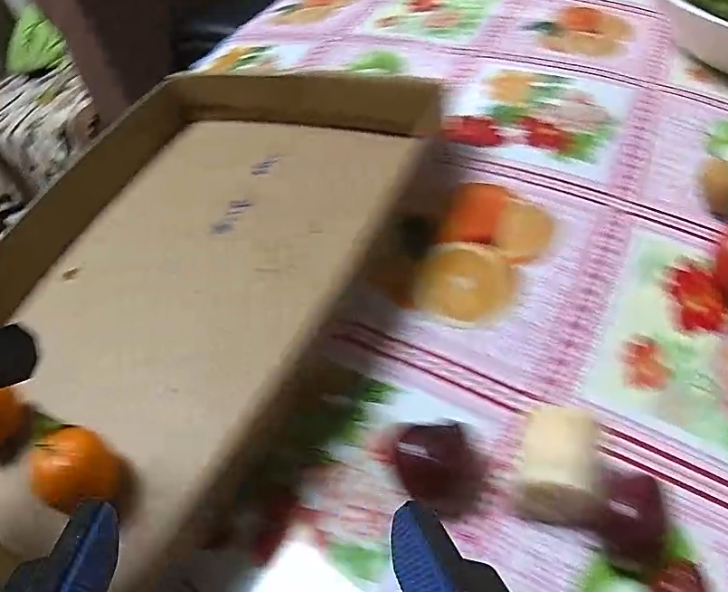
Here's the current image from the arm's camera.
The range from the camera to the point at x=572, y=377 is 0.198 metres.
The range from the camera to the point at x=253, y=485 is 0.191 metres.
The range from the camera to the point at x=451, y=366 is 0.211 metres.
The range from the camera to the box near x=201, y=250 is 0.277 metres.
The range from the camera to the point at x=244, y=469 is 0.186 metres.
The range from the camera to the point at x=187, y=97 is 0.366 metres.
